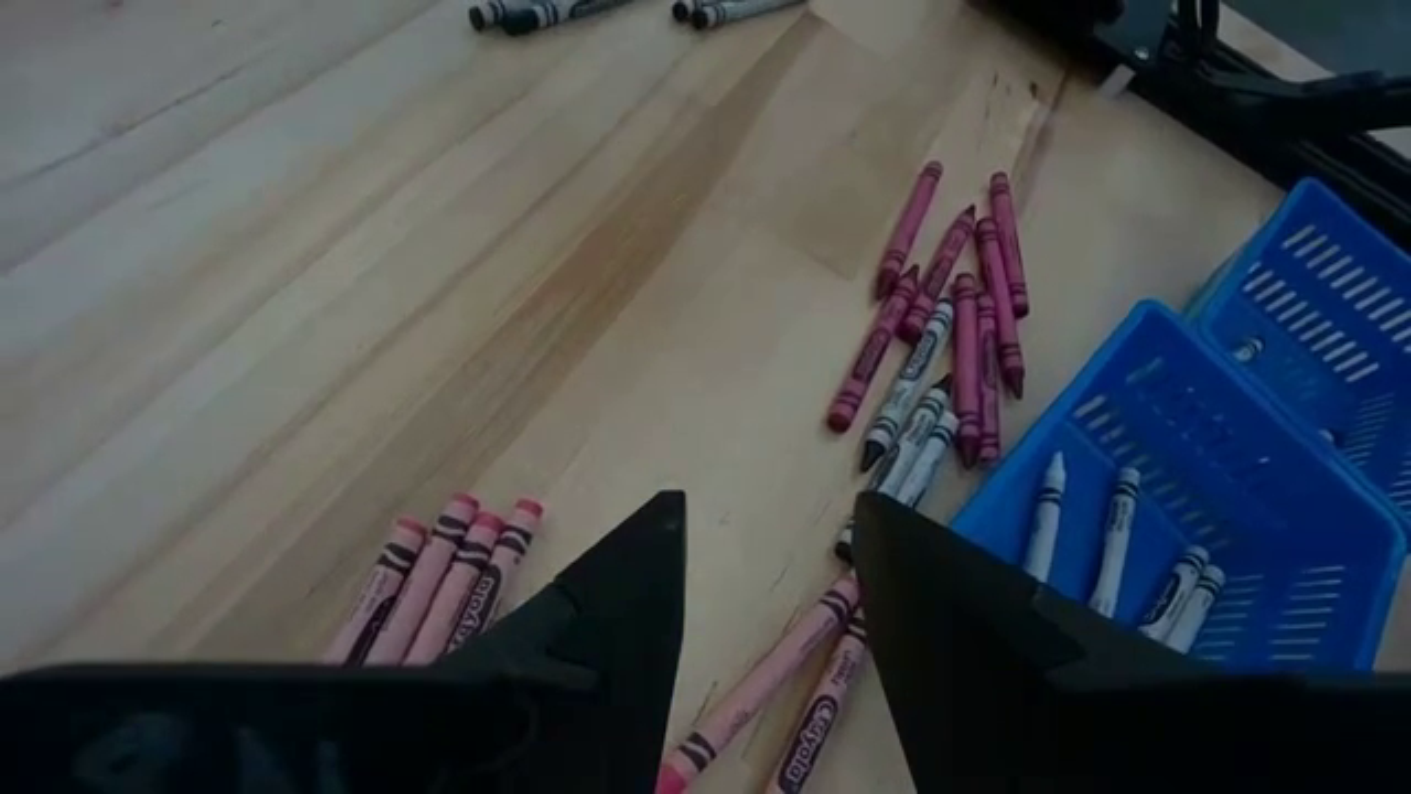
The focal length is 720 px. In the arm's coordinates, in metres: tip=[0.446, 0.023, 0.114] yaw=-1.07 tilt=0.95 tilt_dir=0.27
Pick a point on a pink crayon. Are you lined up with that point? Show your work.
Pink crayon: pixel (728, 717)
Where the gripper would land, going straight down: (625, 674)
Error right in the picture: about 0.027 m
Error up in the picture: about -0.010 m
Picture right, in the arm's axes = (cos(yaw), sin(yaw)) = (cos(-1.07), sin(-1.07)) = (0.480, -0.877)
Picture up, in the arm's axes = (-sin(yaw), cos(yaw)) = (0.877, 0.480)
Move = error right * picture right + error up * picture up = 0.027 * (0.480, -0.877) + (-0.010) * (0.877, 0.480) = (0.004, -0.028) m
New position = tip + move = (0.446, 0.023) + (0.004, -0.028) = (0.450, -0.005) m
Length of the move = sqrt(0.004^2 + (-0.028)^2) = 0.028 m
Lined up (within 0.02 m)? 0.028 >= 0.02, so no
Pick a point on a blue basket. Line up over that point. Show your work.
Blue basket: pixel (1158, 411)
Where the gripper would land, going straight down: (625, 674)
Error right in the picture: about 0.188 m
Error up in the picture: about 0.098 m
Picture right, in the arm's axes = (cos(yaw), sin(yaw)) = (cos(-1.07), sin(-1.07)) = (0.480, -0.877)
Picture up, in the arm's axes = (-sin(yaw), cos(yaw)) = (0.877, 0.480)
Move = error right * picture right + error up * picture up = 0.188 * (0.480, -0.877) + 0.098 * (0.877, 0.480) = (0.176, -0.118) m
New position = tip + move = (0.446, 0.023) + (0.176, -0.118) = (0.622, -0.095) m
Length of the move = sqrt(0.176^2 + (-0.118)^2) = 0.212 m
Lined up already (within 0.02 m)? 0.212 >= 0.02, so no
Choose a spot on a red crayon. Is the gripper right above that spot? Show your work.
Red crayon: pixel (849, 395)
Where the gripper would land, going straight down: (625, 674)
Error right in the picture: about 0.073 m
Error up in the picture: about 0.098 m
Picture right, in the arm's axes = (cos(yaw), sin(yaw)) = (cos(-1.07), sin(-1.07)) = (0.480, -0.877)
Picture up, in the arm's axes = (-sin(yaw), cos(yaw)) = (0.877, 0.480)
Move = error right * picture right + error up * picture up = 0.073 * (0.480, -0.877) + 0.098 * (0.877, 0.480) = (0.121, -0.017) m
New position = tip + move = (0.446, 0.023) + (0.121, -0.017) = (0.567, 0.006) m
Length of the move = sqrt(0.121^2 + (-0.017)^2) = 0.122 m
Lined up (within 0.02 m)? 0.122 >= 0.02, so no
